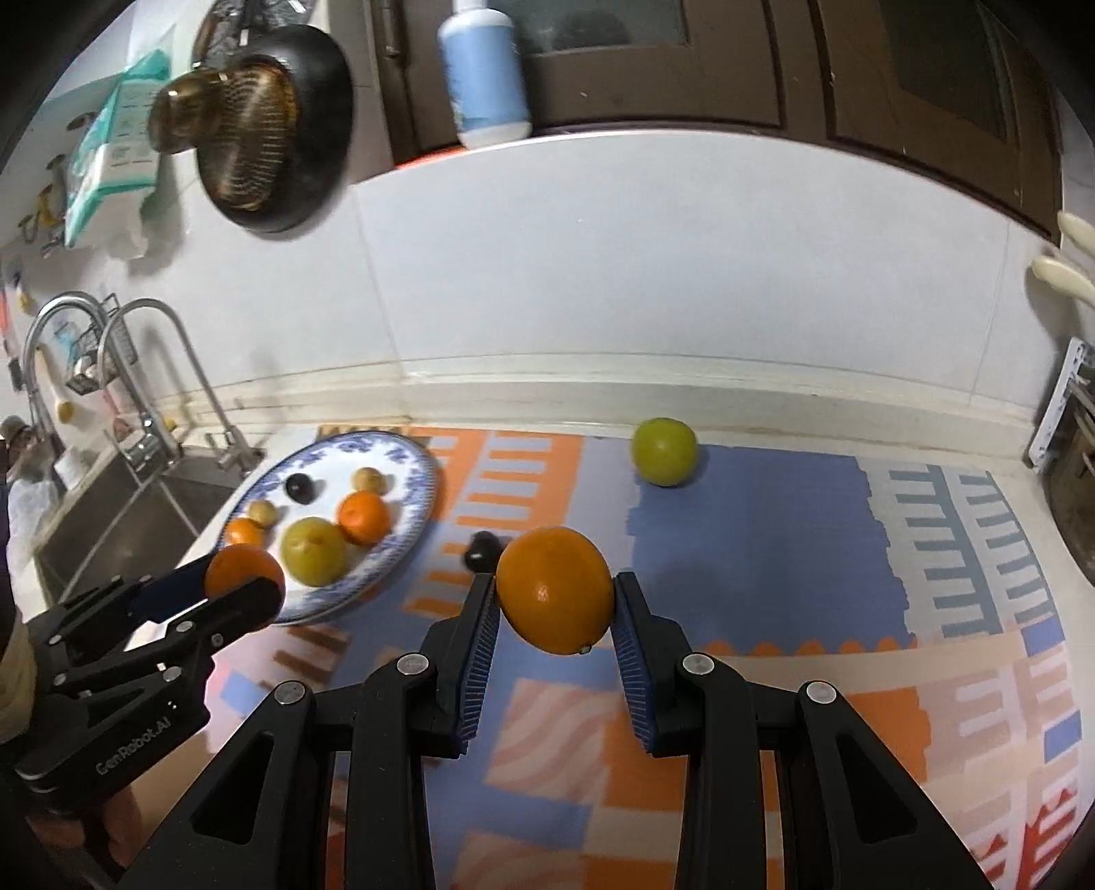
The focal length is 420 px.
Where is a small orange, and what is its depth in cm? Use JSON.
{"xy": [553, 579], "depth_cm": 10.5}
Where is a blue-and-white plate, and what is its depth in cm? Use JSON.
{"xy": [332, 459], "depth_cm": 37.3}
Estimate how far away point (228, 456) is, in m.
0.390
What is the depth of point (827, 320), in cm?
27.4
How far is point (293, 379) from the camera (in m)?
0.441
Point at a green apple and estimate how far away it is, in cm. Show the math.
Location: (663, 443)
Edges: (664, 417), (664, 486)
Size in pixels = 486 - 417 = 69 px
Real size: about 4.7 cm
Depth = focal length * real size / size in pixels = 420 * 4.7 / 69 = 28.6 cm
